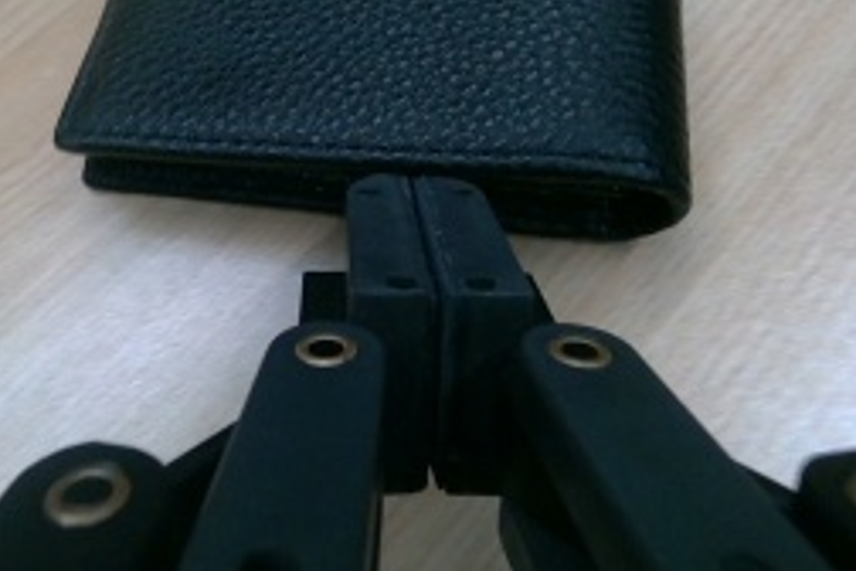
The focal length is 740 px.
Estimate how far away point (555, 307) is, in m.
0.107
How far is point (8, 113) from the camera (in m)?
0.136
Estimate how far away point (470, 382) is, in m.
0.074
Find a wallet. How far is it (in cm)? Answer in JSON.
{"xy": [392, 5], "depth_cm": 10.2}
